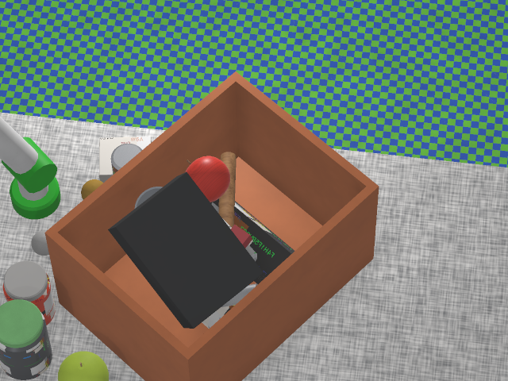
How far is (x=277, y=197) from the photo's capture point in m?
3.221

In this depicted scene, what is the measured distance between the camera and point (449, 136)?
410.3 centimetres

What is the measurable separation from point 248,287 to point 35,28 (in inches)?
56.46

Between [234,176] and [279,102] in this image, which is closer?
[234,176]

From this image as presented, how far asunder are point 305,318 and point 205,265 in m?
0.287

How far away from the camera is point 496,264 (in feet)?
10.349

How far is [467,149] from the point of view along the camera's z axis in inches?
160.86

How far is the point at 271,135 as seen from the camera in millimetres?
3111

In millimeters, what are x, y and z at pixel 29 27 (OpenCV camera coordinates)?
(-478, -348, 4261)

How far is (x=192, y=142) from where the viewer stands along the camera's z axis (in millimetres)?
3097

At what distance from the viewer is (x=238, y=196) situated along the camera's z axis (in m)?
3.223

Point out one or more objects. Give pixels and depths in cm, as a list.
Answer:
- ball (40, 244): 314.3 cm
- jar (23, 340): 296.0 cm

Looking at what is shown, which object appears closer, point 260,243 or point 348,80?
point 260,243

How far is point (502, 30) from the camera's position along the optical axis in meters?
4.240

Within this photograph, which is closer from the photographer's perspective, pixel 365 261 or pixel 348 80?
pixel 365 261

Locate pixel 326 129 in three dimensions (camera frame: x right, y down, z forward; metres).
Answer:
(0.150, -0.125, 4.116)

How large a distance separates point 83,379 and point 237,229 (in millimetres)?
323

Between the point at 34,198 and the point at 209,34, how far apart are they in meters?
1.148
